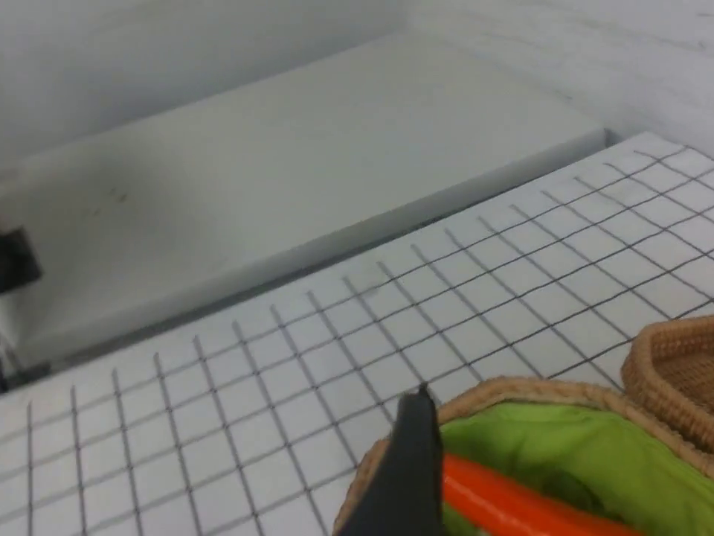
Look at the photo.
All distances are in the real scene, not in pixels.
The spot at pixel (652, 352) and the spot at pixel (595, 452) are 10.6 centimeters apart.
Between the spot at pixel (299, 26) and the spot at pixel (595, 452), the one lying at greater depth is the spot at pixel (299, 26).
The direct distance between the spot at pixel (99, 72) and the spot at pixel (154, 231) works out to 41.8 centimeters.
